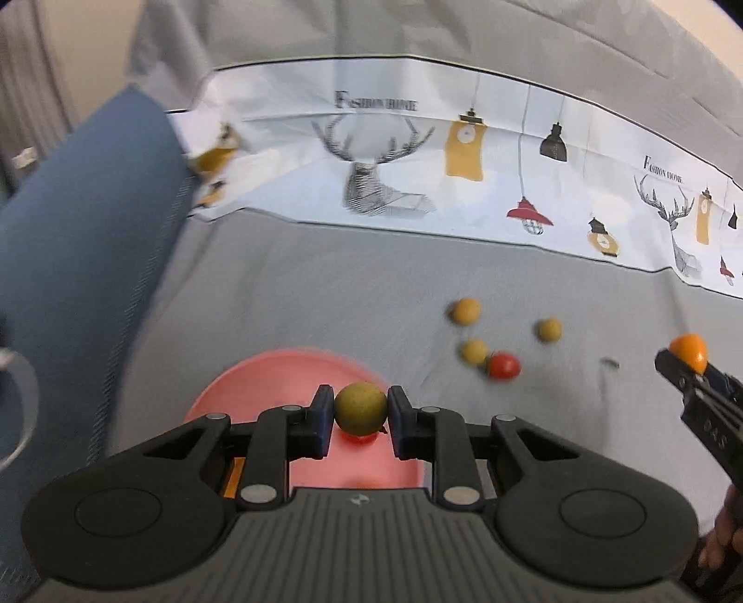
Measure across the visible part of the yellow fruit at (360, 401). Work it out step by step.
True span: about 2.1 cm
Endpoints: (360, 382), (360, 436)
Span in the image = 436 - 382 = 54 px
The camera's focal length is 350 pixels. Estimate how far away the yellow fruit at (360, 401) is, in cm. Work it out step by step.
Distance from the camera = focal length * true span / span in the image = 350 * 2.1 / 54 = 13.6 cm
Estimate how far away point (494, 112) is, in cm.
44.6
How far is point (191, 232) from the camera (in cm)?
39.7
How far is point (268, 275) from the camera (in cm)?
36.8
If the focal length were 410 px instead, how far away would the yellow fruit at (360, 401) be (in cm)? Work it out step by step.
Distance from the camera = focal length * true span / span in the image = 410 * 2.1 / 54 = 15.9 cm
